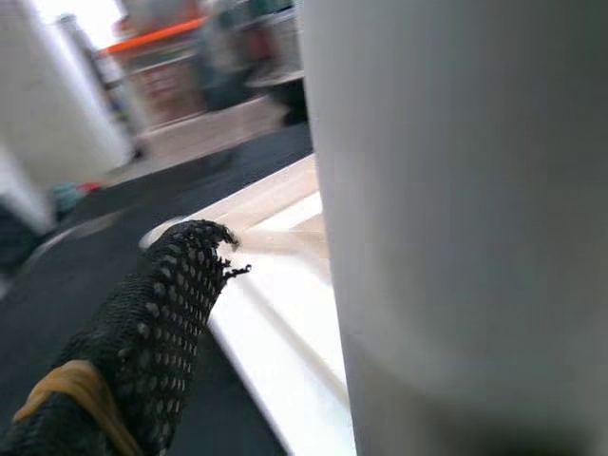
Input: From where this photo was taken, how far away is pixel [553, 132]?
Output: 6.4 centimeters
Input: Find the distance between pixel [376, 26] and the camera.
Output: 7.4 centimeters
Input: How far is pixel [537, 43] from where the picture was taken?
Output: 9.9 centimeters
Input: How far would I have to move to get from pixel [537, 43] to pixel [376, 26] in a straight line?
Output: 5.3 centimeters
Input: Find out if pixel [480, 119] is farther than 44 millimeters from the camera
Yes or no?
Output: yes
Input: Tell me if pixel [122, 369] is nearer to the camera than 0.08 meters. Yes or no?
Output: yes
